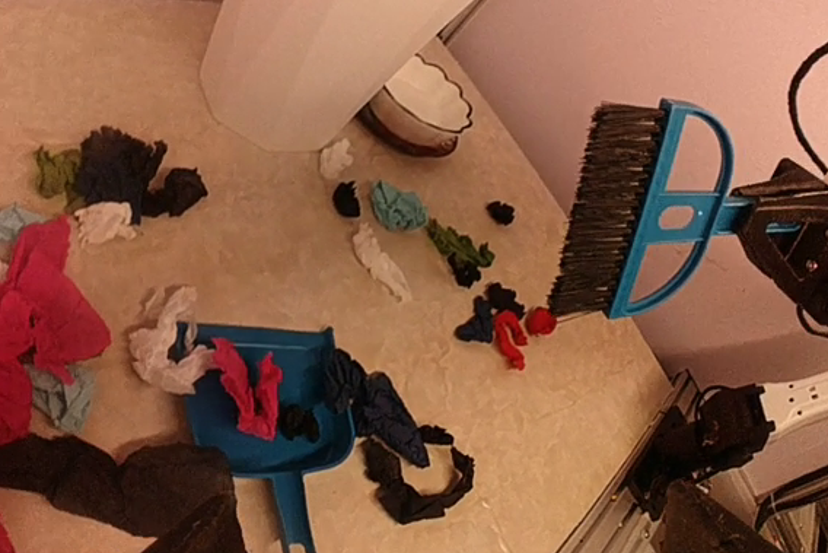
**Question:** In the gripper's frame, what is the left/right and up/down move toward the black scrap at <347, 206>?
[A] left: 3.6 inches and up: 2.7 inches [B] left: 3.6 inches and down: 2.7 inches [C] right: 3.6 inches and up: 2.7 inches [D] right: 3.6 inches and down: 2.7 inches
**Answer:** B

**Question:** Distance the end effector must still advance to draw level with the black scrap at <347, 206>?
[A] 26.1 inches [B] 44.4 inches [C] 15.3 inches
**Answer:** C

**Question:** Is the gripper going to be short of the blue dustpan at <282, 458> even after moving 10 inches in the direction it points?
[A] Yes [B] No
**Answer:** B

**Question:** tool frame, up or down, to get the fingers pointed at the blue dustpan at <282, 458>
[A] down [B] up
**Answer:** A

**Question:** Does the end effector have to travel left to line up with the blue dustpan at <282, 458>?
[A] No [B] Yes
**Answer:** B

